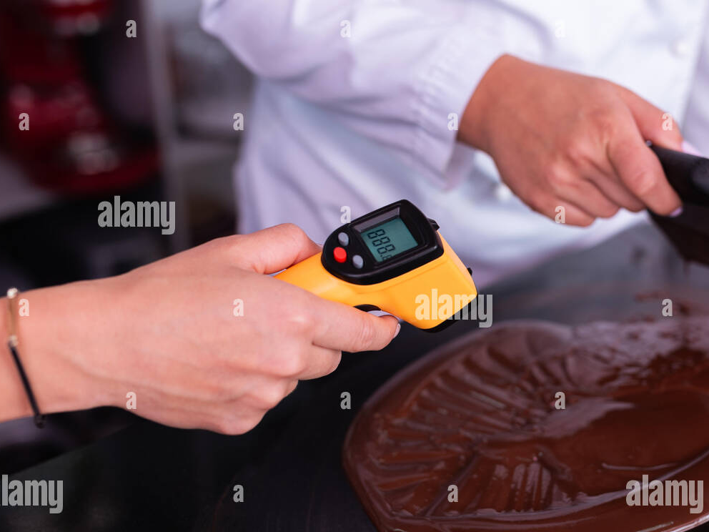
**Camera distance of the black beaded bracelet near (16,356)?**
0.655m

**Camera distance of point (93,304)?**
0.657m

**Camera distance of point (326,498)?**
0.745m

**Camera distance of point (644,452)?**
0.768m

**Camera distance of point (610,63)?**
0.965m

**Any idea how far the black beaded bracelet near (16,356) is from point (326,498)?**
0.188m

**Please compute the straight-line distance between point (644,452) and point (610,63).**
0.332m

